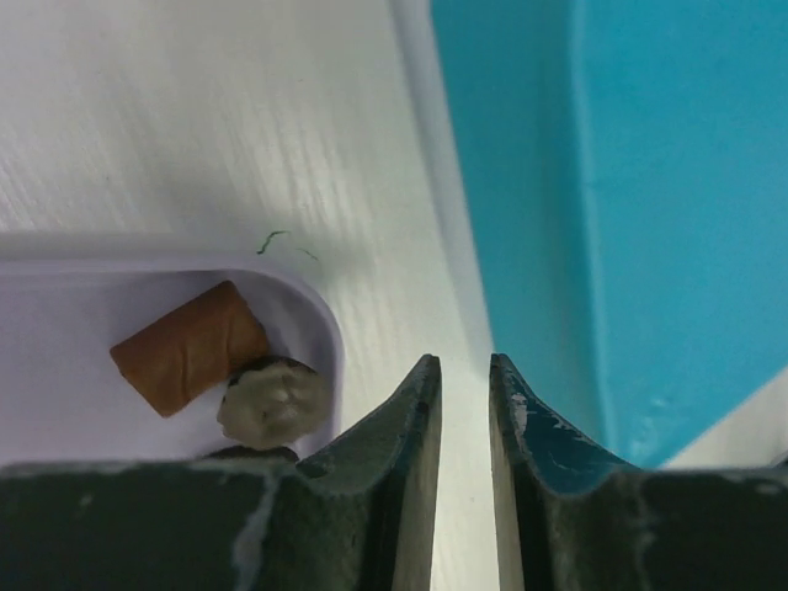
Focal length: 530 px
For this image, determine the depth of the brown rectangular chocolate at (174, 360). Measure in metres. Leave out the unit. 0.134
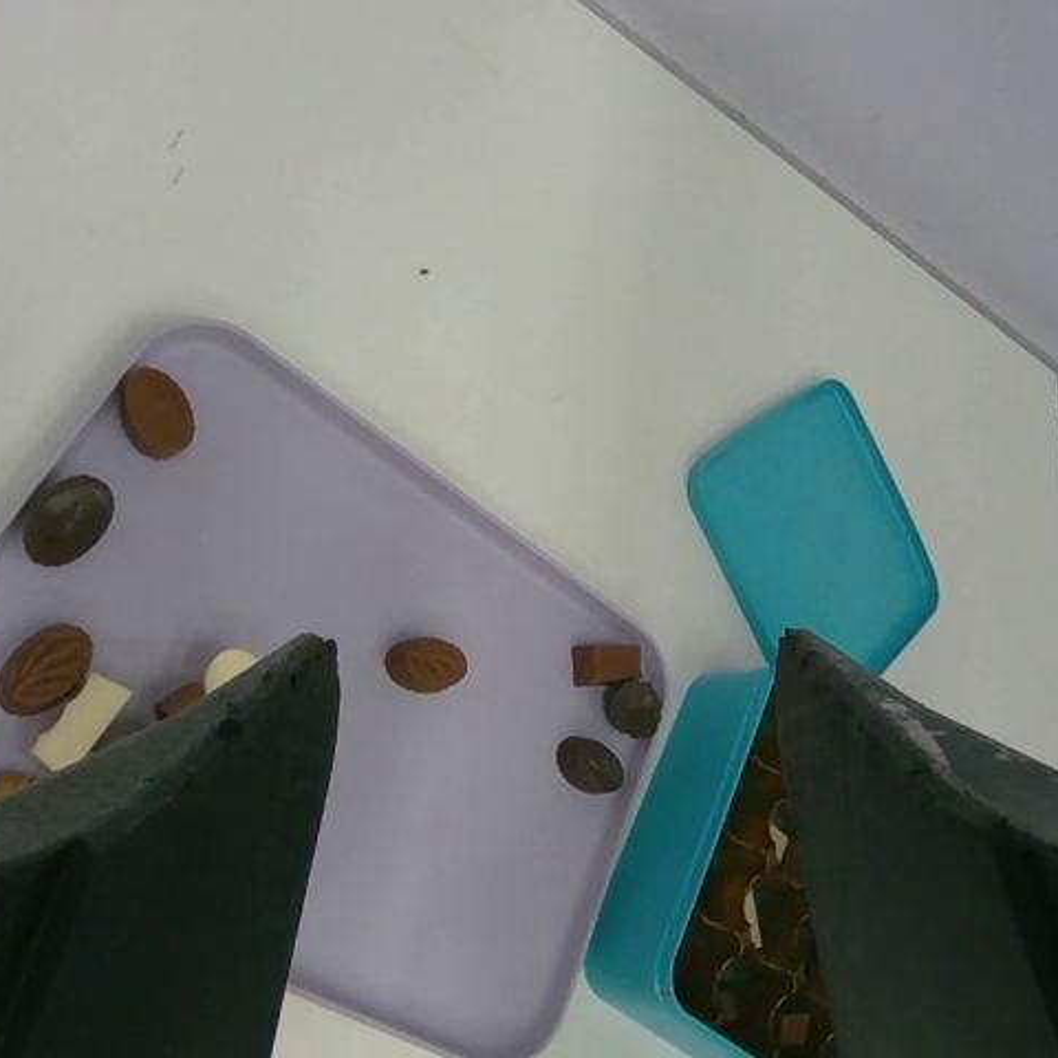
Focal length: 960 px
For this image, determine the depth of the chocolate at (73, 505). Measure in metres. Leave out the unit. 0.342
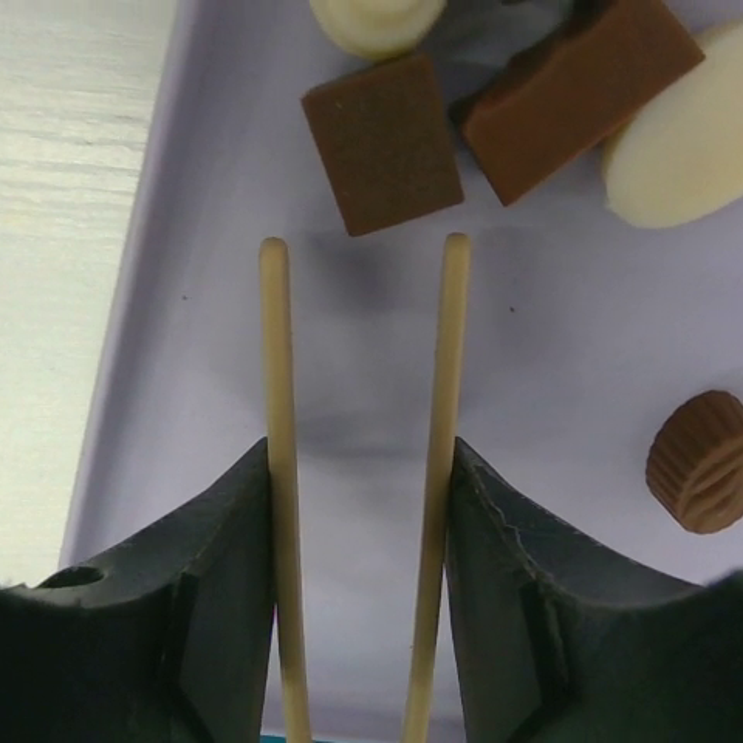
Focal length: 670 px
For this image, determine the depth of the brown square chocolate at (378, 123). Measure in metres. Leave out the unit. 0.104
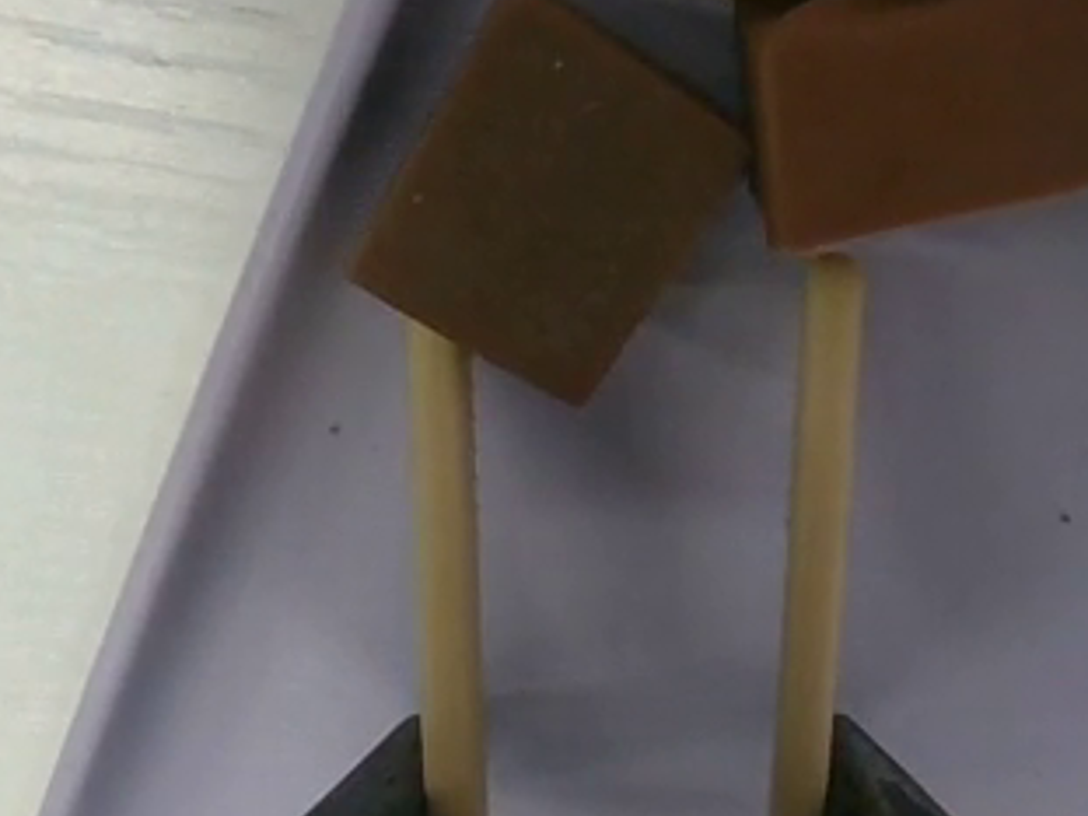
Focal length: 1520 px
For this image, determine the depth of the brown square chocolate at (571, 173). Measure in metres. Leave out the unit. 0.110
